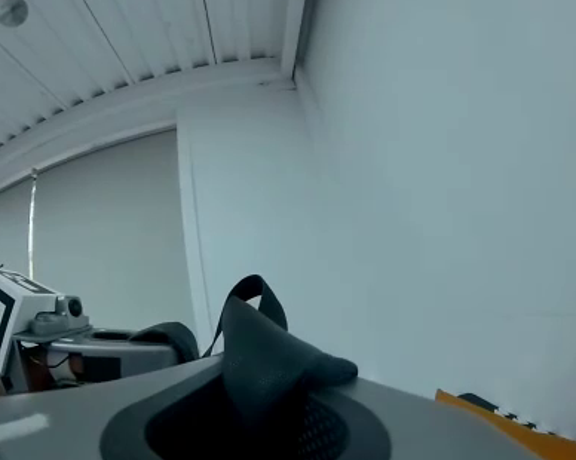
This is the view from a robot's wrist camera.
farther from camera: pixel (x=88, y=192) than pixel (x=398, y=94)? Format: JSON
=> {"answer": true}
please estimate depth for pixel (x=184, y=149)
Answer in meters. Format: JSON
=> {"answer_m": 1.60}
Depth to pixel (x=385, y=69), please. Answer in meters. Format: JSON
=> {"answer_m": 0.87}
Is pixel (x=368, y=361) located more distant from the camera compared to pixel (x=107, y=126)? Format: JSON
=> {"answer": false}
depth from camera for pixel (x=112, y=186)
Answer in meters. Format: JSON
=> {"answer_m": 1.64}
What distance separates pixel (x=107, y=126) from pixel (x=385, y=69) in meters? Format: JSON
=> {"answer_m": 2.22}
